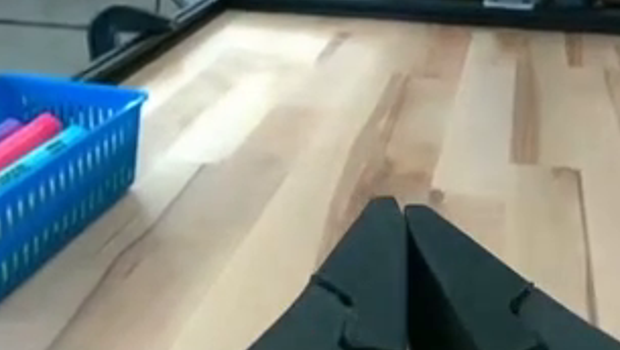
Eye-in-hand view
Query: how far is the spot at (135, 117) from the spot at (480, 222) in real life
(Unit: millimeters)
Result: The distance separating the spot at (480, 222) and the spot at (135, 117) is roughly 203 millimeters.
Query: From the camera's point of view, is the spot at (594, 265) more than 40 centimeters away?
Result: no
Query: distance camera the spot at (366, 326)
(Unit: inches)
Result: From the lens, the spot at (366, 326) is about 2.6 inches away.
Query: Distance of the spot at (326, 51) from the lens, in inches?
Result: The range from the camera to the spot at (326, 51) is 23.5 inches.
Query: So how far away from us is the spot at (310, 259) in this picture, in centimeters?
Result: The spot at (310, 259) has a depth from the camera of 33.6 centimeters.
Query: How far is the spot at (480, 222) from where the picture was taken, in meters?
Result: From the viewpoint of this photo, the spot at (480, 222) is 0.355 meters away.
